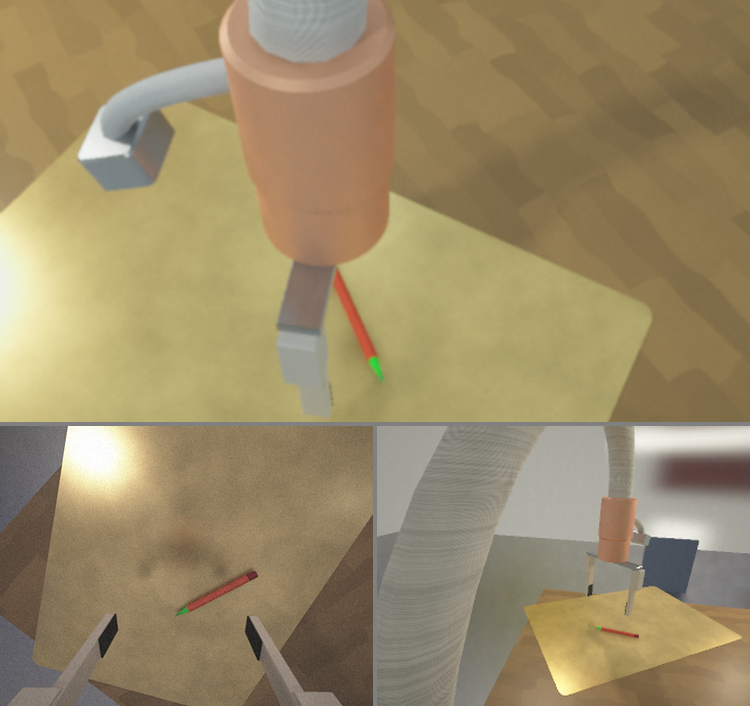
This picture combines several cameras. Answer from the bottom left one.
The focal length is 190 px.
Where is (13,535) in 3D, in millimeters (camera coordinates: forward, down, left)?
(179, -29, 166)

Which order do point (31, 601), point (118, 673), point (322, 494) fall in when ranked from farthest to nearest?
point (118, 673), point (31, 601), point (322, 494)

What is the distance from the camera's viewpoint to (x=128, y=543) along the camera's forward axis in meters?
0.18

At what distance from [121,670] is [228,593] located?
0.541 ft

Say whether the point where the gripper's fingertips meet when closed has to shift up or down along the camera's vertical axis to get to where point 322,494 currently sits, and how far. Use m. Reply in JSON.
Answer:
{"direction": "up", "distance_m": 0.109}

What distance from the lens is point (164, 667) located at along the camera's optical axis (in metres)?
0.23

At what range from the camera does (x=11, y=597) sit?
0.20 metres

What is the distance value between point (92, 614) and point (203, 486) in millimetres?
177

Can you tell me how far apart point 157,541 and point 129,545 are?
2.7 centimetres

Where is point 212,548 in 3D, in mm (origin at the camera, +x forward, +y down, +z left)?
(182, -17, -25)

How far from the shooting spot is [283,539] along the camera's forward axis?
180 millimetres

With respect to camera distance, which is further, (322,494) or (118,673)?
(118,673)

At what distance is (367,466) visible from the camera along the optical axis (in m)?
0.16

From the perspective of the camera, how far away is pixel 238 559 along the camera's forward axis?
0.19 meters

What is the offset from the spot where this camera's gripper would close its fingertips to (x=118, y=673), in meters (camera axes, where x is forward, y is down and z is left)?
(0.089, 0.091, 0.081)

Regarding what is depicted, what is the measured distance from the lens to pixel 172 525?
175 millimetres

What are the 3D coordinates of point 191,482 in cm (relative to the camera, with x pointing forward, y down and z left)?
(16.3, -7.3, -0.4)

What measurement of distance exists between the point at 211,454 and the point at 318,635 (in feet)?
0.74

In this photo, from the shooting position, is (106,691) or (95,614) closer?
(95,614)

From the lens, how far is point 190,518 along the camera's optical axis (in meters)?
0.17

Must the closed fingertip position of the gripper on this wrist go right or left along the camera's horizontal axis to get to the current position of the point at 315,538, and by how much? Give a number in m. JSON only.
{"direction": "right", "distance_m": 0.129}

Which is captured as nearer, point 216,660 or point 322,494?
point 322,494

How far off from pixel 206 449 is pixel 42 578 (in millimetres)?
203

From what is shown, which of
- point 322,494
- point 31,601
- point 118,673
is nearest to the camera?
point 322,494

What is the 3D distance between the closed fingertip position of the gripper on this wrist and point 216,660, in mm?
116

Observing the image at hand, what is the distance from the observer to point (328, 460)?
0.16 meters
